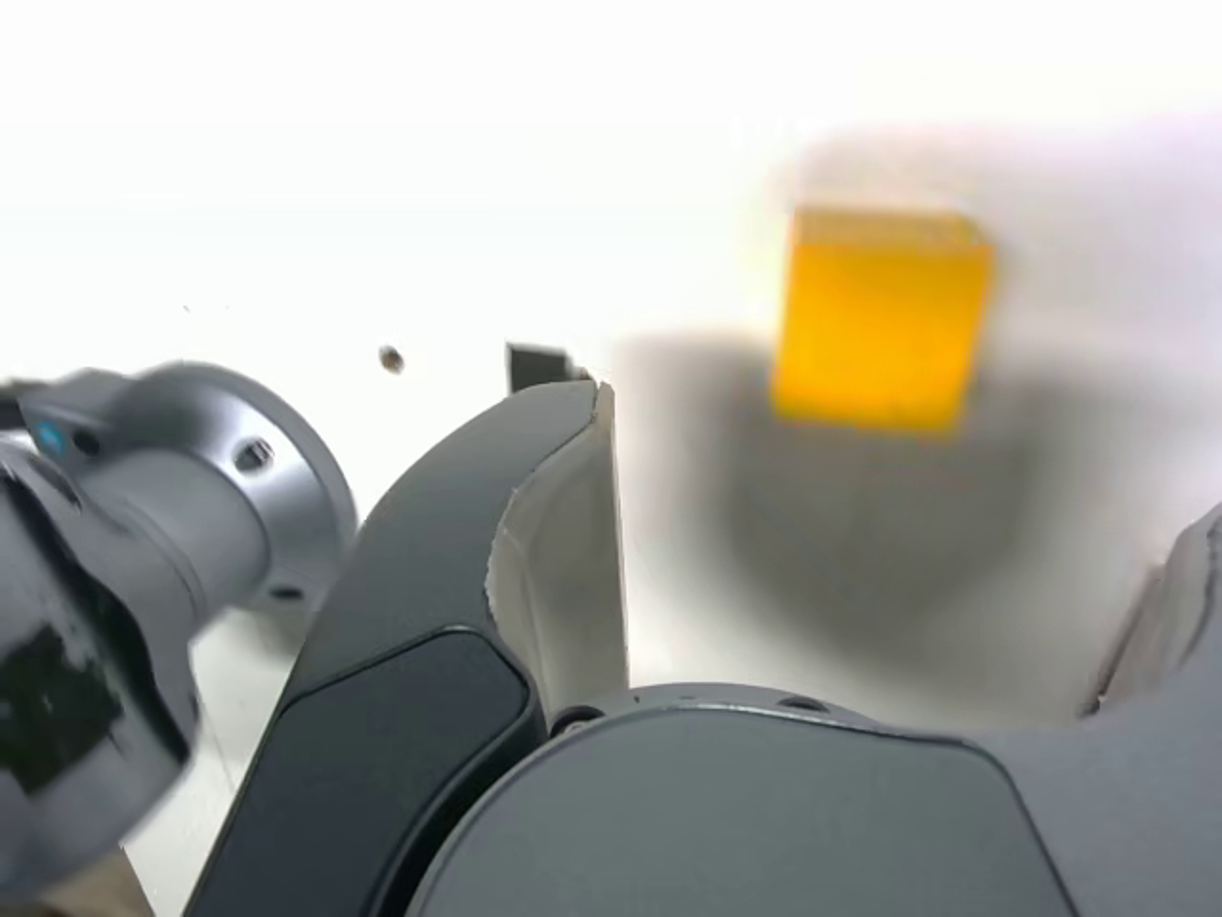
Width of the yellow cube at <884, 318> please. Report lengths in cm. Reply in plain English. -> The real-world width of the yellow cube at <884, 318> is close to 4.1 centimetres.
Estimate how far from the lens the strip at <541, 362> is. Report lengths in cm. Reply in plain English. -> In camera coordinates, the strip at <541, 362> has a depth of 22.6 centimetres.
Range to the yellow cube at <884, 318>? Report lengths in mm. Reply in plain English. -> Relative to the camera, the yellow cube at <884, 318> sits at a depth of 156 millimetres.
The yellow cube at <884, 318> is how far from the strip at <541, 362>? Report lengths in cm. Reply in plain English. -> The strip at <541, 362> and the yellow cube at <884, 318> sit about 10.5 centimetres from each other.
